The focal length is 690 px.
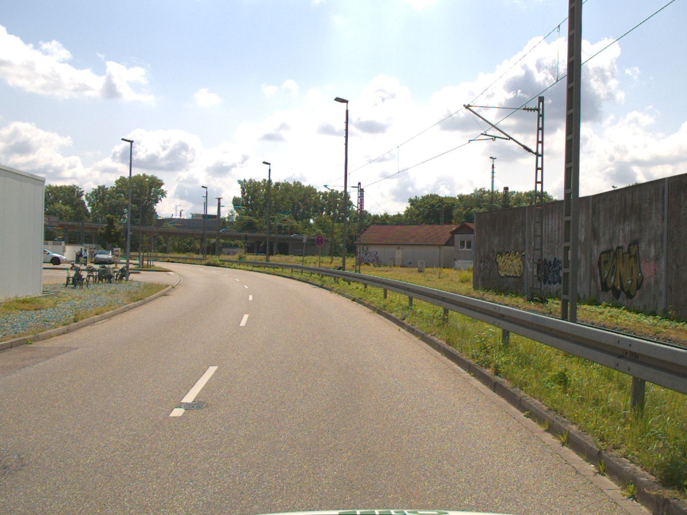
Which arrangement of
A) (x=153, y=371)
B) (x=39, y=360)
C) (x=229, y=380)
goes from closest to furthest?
(x=229, y=380) < (x=153, y=371) < (x=39, y=360)

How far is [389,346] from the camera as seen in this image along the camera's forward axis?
11.8 meters

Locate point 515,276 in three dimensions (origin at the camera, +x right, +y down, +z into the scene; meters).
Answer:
(8.37, 0.88, 33.49)

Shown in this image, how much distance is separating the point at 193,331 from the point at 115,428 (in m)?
8.16

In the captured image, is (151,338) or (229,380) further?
(151,338)

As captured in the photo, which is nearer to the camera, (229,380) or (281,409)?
(281,409)

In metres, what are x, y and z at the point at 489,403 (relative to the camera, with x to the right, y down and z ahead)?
(1.55, 1.47, 7.34)

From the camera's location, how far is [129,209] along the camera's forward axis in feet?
124

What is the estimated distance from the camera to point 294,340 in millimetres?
12699

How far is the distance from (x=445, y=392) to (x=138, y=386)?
3563mm

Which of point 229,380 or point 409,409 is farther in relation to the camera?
point 229,380

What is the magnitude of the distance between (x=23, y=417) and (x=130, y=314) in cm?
1219

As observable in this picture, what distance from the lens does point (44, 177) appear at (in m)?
20.3

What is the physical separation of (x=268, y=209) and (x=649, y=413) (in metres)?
65.0

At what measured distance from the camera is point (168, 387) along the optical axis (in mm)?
8110

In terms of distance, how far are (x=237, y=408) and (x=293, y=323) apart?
8.77 meters

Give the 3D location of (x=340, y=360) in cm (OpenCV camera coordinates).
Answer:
(-5, 145, 1029)

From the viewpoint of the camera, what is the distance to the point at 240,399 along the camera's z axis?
7.49 metres

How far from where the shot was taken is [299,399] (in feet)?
24.4

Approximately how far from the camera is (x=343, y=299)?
24.7 meters

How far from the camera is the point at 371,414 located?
6870 mm

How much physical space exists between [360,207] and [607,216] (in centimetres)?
3514

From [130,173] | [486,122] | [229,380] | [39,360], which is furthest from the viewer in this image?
[130,173]
